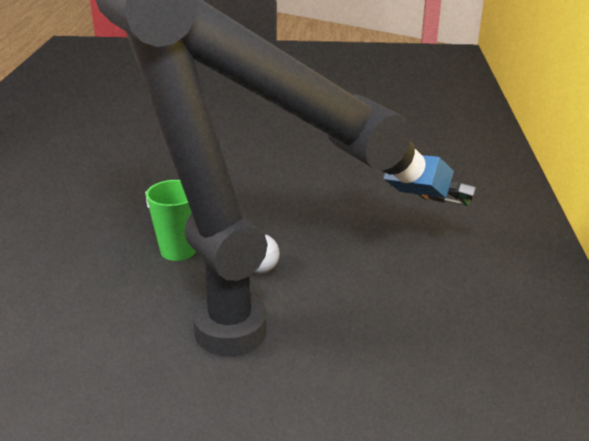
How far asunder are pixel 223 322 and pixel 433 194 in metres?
0.32

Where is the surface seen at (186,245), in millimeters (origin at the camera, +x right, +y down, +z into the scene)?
(-151, 35, 1005)

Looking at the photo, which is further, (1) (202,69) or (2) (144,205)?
(1) (202,69)

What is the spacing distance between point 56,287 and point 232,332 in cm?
28.2

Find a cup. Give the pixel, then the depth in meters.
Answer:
(170, 219), 0.970 meters

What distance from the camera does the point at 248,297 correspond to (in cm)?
84.1

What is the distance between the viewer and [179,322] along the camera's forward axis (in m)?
0.90

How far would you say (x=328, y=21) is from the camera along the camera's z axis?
4319 mm

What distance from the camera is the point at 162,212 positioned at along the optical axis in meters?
0.96

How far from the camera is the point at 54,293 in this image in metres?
0.95

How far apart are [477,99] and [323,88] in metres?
0.88

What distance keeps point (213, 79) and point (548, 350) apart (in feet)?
3.40

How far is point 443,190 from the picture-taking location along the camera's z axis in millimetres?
917

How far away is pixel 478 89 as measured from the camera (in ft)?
5.21

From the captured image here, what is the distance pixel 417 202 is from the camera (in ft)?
3.80

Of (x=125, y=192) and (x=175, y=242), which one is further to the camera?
(x=125, y=192)

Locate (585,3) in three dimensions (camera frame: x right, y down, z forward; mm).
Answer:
(432, -323, 1068)
